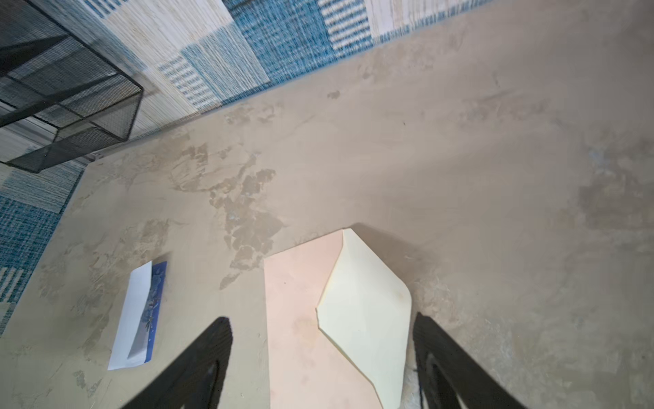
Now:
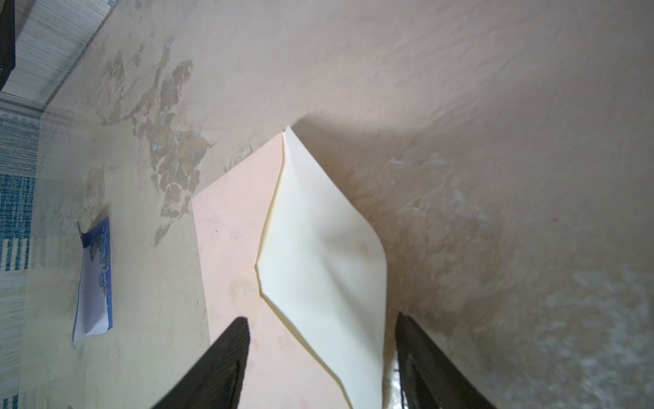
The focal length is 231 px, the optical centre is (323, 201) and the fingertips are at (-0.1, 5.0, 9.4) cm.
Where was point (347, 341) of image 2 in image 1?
[381, 357]
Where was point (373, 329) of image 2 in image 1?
[400, 349]
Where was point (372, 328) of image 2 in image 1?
[400, 348]
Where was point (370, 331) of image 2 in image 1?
[398, 350]
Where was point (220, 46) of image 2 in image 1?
[300, 169]
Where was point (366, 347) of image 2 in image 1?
[394, 361]
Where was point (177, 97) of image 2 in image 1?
[259, 189]
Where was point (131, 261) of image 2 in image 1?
[190, 301]
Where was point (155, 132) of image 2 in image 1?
[233, 207]
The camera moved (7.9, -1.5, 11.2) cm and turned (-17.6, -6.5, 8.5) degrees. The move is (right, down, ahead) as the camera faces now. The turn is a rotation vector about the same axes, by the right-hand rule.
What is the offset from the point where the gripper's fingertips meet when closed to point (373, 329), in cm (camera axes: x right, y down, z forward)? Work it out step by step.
In image 1: (400, 349)
Lens distortion: small, but non-square pixels can throw off triangulation
Depth by eye ~ 11.0 cm
Right of the camera ~ 2.4 cm
Down from the camera ~ 5.7 cm
Offset = (right, down, depth) - fingertips = (2.4, 5.7, 11.0) - (-0.1, 5.0, 9.4) = (2.5, 0.7, 1.6) cm
Would closing now pinch that exact spot? maybe
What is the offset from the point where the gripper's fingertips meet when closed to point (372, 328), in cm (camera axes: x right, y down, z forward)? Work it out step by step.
In image 1: (400, 348)
Lens distortion: small, but non-square pixels can throw off triangulation
Depth by eye ~ 11.0 cm
Right of the camera ~ 2.4 cm
Down from the camera ~ 5.7 cm
Offset = (right, down, depth) - fingertips = (2.4, 5.7, 11.0) - (-0.1, 5.0, 9.4) = (2.5, 0.7, 1.6) cm
Would closing now pinch that exact spot? maybe
